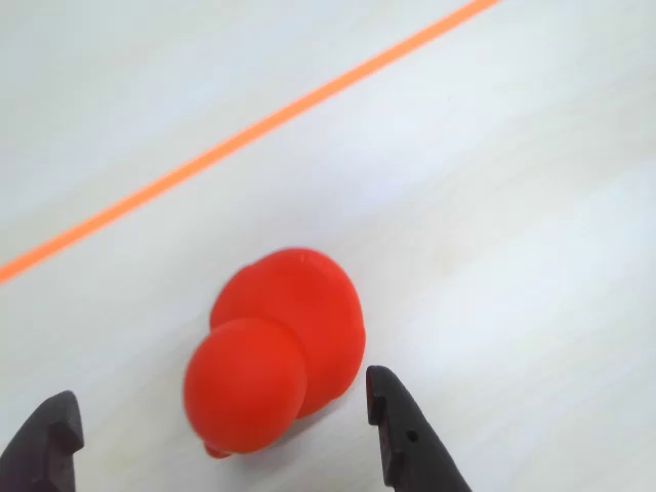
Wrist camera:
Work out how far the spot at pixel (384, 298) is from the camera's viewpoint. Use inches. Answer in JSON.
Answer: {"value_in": 6.3}
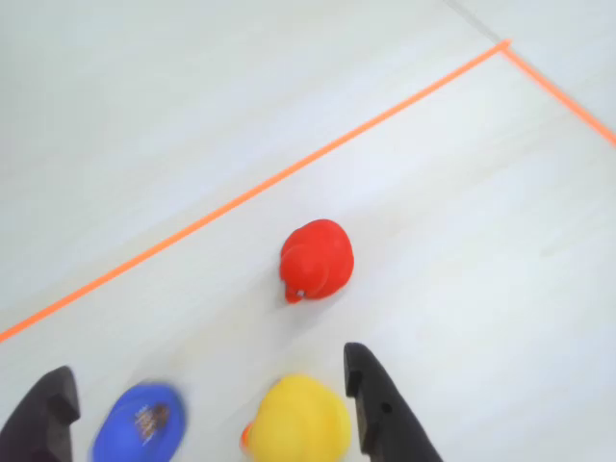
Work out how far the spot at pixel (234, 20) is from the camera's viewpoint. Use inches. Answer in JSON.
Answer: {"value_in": 17.1}
